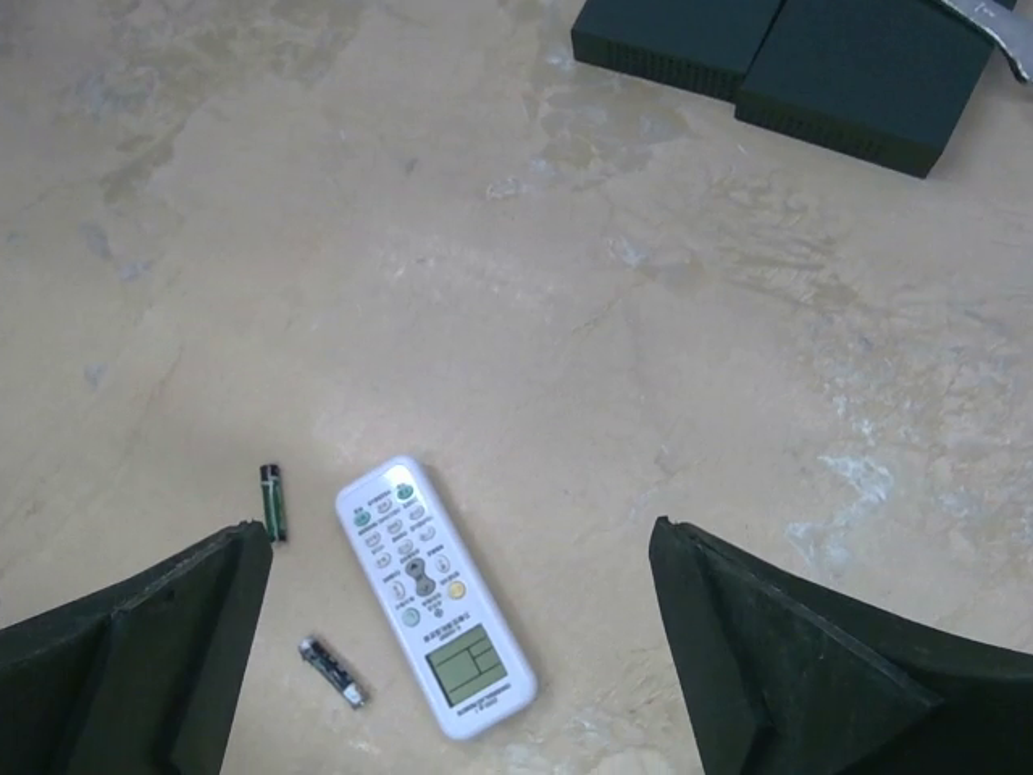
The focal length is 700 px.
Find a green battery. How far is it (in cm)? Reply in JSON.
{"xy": [271, 493], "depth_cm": 37.6}
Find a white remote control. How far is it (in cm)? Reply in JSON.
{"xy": [467, 661], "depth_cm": 32.2}
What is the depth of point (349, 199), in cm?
42.3
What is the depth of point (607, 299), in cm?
37.1
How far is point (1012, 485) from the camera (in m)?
0.307
